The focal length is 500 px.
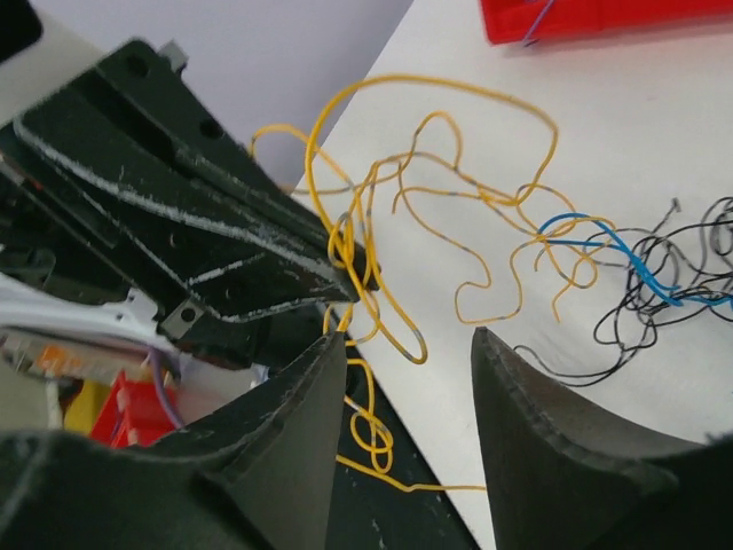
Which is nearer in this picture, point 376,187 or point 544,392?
point 544,392

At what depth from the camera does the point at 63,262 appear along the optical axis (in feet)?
0.97

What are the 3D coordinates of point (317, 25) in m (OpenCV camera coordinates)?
(-0.064, -0.338, 0.679)

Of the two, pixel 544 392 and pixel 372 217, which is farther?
pixel 372 217

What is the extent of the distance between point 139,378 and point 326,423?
764 mm

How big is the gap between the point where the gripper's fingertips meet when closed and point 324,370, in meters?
0.05

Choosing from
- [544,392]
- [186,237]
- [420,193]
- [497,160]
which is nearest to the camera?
[544,392]

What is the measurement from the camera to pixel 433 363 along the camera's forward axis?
396 mm

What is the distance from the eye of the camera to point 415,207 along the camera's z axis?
487 millimetres

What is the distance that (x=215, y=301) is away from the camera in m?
0.20

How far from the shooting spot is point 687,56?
1.035 feet

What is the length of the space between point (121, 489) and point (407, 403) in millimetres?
376

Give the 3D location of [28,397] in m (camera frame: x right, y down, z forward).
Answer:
(-1.855, 0.674, 2.885)

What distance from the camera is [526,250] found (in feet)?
1.19

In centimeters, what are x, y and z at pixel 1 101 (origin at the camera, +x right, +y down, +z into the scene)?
(-12.6, -6.0, 18.3)

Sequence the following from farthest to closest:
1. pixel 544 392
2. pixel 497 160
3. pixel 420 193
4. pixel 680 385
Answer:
pixel 420 193 > pixel 497 160 > pixel 680 385 > pixel 544 392

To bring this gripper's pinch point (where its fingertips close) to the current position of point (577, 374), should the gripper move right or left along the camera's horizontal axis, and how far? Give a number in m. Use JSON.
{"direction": "right", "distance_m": 0.120}

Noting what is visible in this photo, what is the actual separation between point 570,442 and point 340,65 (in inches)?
28.68

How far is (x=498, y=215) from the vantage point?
39.9cm

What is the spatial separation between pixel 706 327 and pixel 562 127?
196 mm

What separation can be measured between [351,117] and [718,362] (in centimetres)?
53.7

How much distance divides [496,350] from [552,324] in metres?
0.23

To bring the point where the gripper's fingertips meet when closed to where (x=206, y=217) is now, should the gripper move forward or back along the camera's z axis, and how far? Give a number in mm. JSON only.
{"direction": "forward", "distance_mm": 20}

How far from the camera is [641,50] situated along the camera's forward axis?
0.35 metres

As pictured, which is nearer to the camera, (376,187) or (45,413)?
(376,187)

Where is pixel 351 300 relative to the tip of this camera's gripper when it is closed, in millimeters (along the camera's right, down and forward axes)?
(-18, -11, 13)

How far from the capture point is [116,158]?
0.17 m
